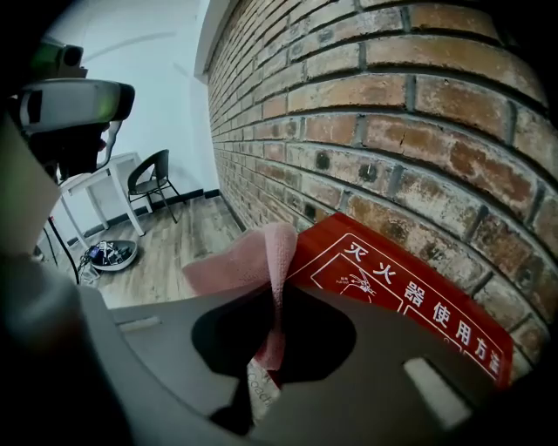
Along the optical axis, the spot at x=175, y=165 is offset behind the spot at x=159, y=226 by 18.8 cm.
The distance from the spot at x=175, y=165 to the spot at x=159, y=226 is 72.7 cm.
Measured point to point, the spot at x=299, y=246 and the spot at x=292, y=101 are 29.4 cm apart.
